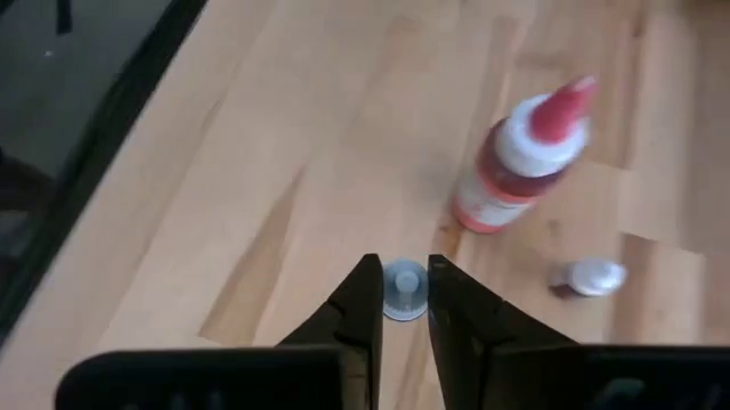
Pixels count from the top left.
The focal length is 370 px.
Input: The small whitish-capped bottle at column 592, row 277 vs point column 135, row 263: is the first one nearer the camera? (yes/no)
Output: yes
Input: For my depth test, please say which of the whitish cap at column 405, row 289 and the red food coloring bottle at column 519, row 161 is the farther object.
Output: red food coloring bottle
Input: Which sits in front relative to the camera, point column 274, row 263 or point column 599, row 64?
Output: point column 274, row 263
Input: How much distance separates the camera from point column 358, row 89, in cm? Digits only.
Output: 24.8
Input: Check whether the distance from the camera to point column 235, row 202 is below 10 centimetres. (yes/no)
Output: no
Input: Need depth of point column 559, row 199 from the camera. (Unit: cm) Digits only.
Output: 22.0
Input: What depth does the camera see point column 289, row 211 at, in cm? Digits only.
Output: 22.3
